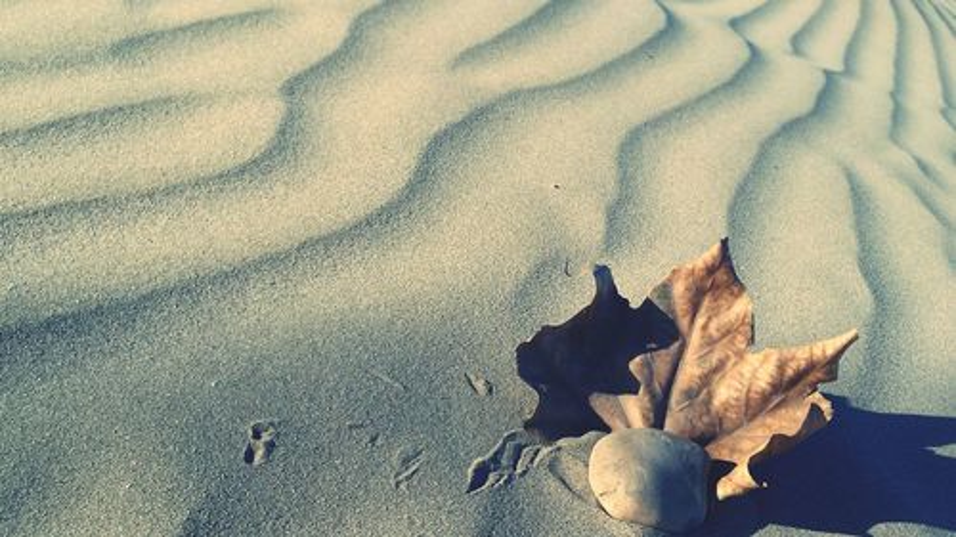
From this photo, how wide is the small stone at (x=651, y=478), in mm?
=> 52 mm.
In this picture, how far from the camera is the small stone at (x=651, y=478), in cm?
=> 71.9 cm.
